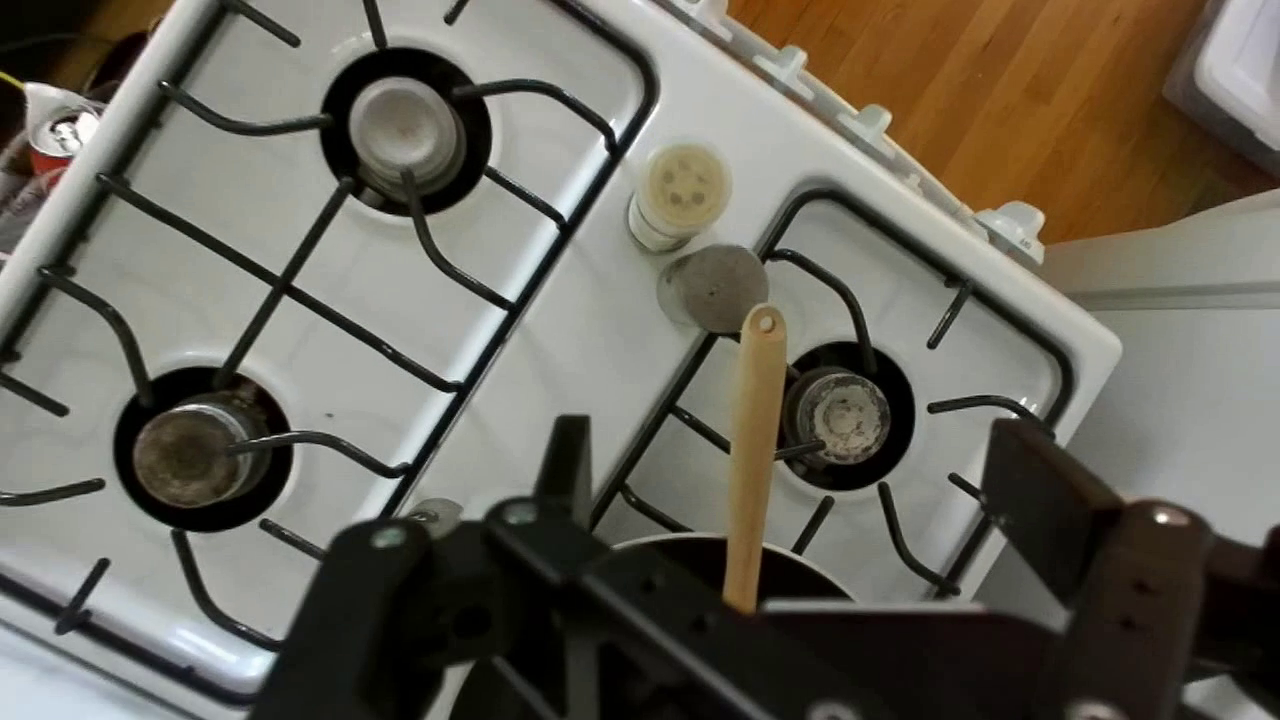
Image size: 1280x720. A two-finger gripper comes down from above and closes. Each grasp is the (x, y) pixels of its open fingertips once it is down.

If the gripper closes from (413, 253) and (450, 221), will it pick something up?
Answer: Yes

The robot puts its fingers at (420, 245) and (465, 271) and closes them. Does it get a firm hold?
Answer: No

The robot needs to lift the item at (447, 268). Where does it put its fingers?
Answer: [[422, 273], [463, 243]]

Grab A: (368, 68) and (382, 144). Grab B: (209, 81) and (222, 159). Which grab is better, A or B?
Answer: B

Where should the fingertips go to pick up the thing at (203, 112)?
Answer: [[251, 163], [260, 114]]

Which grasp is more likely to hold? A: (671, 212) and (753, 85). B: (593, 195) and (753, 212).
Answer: B

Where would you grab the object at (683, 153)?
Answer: [[628, 149], [719, 242]]

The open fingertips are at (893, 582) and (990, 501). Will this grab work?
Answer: Yes

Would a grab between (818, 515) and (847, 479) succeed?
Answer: No

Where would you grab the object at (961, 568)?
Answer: [[885, 572], [914, 537]]

